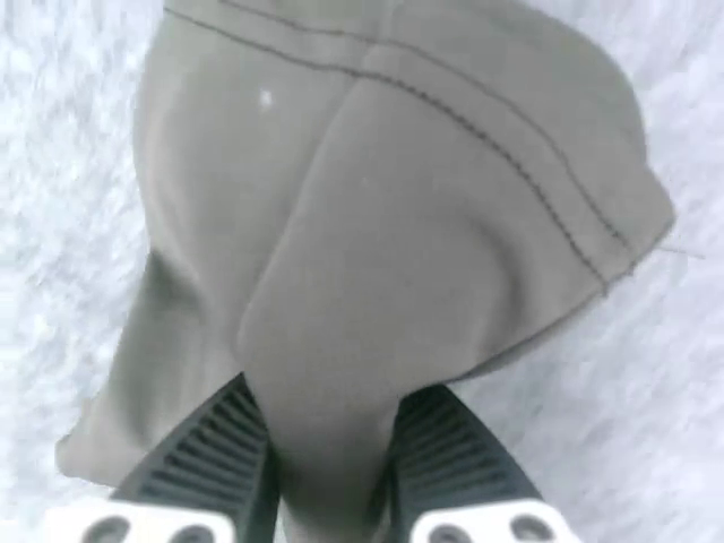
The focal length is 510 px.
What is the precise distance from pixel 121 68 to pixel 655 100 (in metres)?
0.177

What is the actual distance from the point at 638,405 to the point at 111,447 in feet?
0.614

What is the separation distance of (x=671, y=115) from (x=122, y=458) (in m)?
0.219

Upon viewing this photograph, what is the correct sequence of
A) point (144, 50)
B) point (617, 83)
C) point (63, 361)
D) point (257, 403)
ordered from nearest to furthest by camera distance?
point (257, 403)
point (617, 83)
point (144, 50)
point (63, 361)

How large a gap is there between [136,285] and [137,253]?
0.039 feet

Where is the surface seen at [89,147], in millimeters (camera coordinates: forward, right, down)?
(185, -102, -45)

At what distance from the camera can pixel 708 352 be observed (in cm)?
16.8

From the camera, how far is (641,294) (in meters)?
0.168

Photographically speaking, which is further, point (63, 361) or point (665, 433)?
point (63, 361)

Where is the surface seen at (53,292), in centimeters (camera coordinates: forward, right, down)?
(19.6, -12.2, 0.8)

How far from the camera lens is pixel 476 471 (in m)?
0.089

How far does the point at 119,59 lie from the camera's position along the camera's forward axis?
178mm

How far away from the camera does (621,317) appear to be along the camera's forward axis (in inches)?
6.69

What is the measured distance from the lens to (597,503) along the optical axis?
0.180 metres

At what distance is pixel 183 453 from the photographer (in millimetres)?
89

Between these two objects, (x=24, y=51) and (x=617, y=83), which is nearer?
(x=617, y=83)

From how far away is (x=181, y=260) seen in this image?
0.555 feet

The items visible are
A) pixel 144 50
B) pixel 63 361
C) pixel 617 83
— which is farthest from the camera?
pixel 63 361

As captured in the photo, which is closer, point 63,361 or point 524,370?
point 524,370

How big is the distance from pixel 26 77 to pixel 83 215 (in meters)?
0.053

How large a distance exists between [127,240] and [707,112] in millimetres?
199

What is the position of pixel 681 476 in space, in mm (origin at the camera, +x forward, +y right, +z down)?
(175, 106, 70)

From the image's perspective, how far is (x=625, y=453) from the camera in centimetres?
17.7
